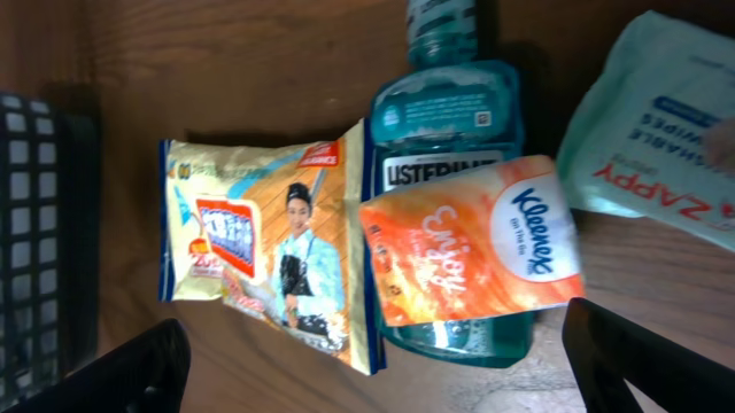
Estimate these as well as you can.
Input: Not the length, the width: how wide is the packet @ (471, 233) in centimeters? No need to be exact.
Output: 7 cm
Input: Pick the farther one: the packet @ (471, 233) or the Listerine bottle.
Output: The Listerine bottle
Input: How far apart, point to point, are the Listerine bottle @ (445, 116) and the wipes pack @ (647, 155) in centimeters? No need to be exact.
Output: 7 cm
